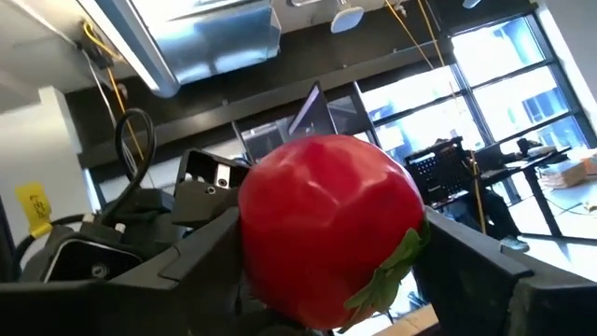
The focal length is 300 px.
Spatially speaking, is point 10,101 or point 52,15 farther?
point 10,101

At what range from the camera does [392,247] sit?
0.088 metres

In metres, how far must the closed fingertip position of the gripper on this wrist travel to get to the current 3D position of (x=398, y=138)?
4.011

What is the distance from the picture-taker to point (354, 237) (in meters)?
0.084

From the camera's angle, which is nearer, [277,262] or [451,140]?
[277,262]

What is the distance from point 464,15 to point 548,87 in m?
1.687

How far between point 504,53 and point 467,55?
0.617 metres

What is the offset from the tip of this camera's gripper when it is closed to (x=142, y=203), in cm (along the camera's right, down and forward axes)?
(-11.6, 0.4, 8.7)

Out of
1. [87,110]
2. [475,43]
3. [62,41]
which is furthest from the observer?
[475,43]

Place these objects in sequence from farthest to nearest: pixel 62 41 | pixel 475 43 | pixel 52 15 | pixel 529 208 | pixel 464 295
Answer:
pixel 475 43 → pixel 529 208 → pixel 62 41 → pixel 52 15 → pixel 464 295

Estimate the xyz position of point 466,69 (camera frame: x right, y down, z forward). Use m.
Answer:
(2.273, -1.393, 4.190)

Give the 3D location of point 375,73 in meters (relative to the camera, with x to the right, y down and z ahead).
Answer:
(0.897, -1.205, 3.790)

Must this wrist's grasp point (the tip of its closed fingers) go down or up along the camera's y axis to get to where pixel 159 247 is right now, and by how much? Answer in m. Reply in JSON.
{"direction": "down", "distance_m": 0.028}

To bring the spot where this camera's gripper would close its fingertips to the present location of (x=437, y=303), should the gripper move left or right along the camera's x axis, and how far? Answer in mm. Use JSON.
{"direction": "right", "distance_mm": 27}

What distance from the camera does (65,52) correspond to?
2.668 meters

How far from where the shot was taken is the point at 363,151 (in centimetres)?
9.9

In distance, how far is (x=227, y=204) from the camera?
0.170 m

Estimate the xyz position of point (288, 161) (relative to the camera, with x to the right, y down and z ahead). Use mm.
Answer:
(-5, -3, 95)

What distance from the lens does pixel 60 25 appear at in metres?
2.421

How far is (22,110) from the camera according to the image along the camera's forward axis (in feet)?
9.211

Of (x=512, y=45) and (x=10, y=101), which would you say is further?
(x=512, y=45)

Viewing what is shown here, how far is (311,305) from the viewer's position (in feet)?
0.292

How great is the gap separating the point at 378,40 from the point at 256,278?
4240 mm

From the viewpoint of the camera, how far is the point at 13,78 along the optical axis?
2.643 meters

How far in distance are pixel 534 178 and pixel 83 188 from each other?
4253 mm

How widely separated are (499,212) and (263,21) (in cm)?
274.5

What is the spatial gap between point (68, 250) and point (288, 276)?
13.0cm
